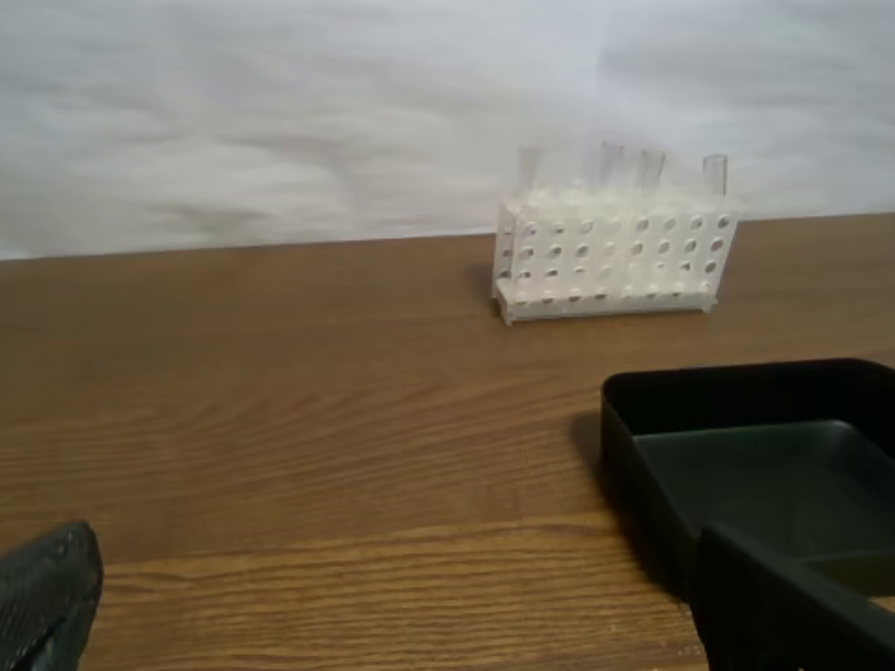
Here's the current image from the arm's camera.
Q1. What's the approach distance from the fingertips to the rack @ x=614, y=261?
A1. 379 millimetres

Q2. How far is the tray @ x=793, y=474 from the end of the gripper fingers?
A2. 339 millimetres

